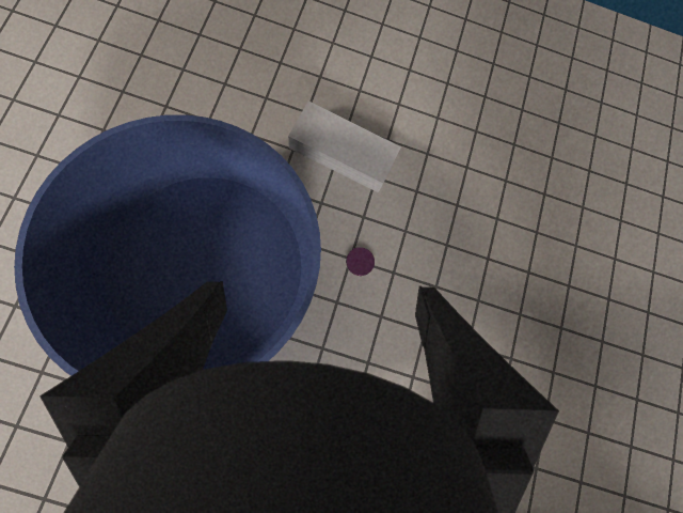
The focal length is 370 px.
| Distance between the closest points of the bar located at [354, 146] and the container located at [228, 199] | 3 cm |
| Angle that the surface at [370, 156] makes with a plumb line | 90 degrees |
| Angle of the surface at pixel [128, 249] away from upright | 90 degrees |
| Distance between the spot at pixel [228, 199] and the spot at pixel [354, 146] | 8 cm |
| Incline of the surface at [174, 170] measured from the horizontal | 77 degrees |
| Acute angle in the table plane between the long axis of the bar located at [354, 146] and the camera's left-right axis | 26 degrees |
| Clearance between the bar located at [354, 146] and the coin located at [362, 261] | 4 cm |
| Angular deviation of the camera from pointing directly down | 12 degrees |
